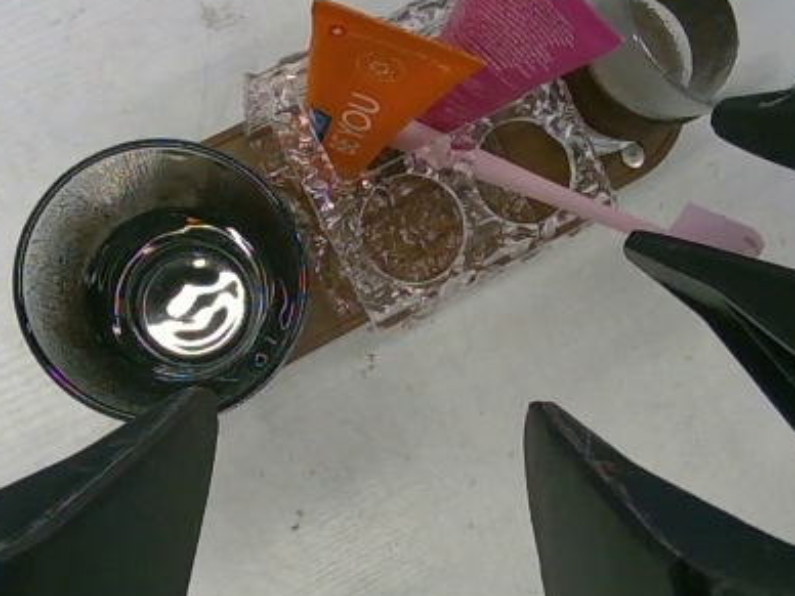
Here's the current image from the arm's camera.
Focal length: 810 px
<question>Is the separation between the orange toothpaste tube and the tool tip below 75 millimeters? Yes or no?</question>
<answer>no</answer>
